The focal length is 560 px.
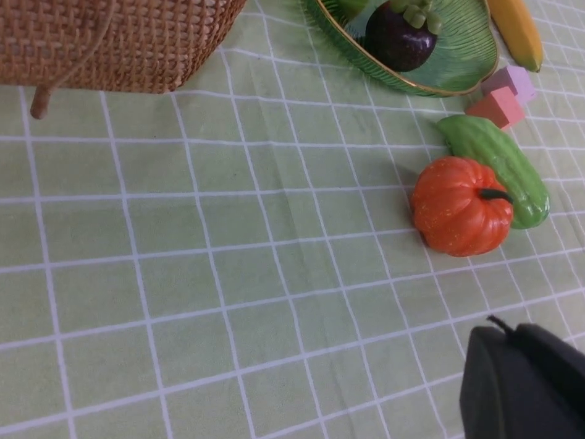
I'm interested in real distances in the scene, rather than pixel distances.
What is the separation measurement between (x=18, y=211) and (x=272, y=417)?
183 mm

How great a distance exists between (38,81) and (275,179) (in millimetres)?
162

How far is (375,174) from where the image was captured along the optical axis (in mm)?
455

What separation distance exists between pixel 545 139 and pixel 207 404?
49.6 cm

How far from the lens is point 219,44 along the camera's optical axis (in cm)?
38.6

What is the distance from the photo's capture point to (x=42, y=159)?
31.8cm

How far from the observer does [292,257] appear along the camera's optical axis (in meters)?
0.379

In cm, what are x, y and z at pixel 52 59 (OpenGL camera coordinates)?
(-13.5, 8.9, -31.4)

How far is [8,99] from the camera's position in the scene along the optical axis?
32.2 centimetres

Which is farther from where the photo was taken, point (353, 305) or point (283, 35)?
point (283, 35)

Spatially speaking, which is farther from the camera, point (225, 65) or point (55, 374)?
point (225, 65)

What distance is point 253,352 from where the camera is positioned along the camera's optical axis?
1.107 feet

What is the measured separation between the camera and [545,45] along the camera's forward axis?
72.4 centimetres

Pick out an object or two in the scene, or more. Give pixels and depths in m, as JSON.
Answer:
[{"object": "small orange pumpkin", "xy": [461, 206], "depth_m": 0.427}]

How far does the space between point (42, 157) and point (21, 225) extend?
43 millimetres

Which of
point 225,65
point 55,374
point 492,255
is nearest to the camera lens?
point 55,374

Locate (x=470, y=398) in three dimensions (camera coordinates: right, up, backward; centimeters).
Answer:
(3.5, -3.6, -11.1)

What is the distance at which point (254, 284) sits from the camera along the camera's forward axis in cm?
35.6
